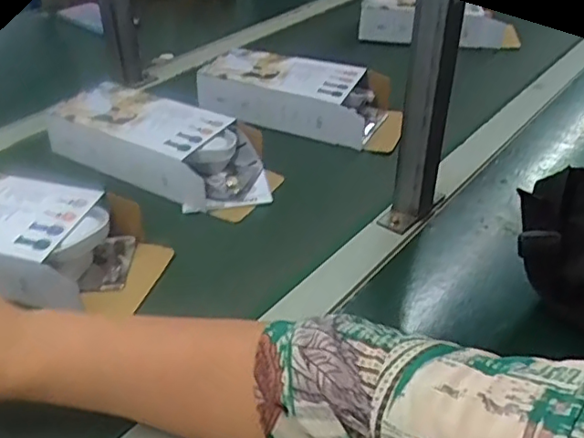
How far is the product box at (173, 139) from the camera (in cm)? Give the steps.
Opposite edges: (47, 123), (272, 189)
Actual span ~ 24.7 cm
Apparent span = sqrt((272 - 47)**2 + (189 - 123)**2) = 234 px
Focal length ~ 590 px
Depth = focal length * actual span / apparent span = 590 * 24.7 / 234 = 62.3 cm
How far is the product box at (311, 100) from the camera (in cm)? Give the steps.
Opposite edges: (197, 72), (402, 117)
Actual span ~ 24.8 cm
Apparent span = sqrt((402 - 197)**2 + (117 - 72)**2) = 210 px
Depth = focal length * actual span / apparent span = 590 * 24.8 / 210 = 69.7 cm
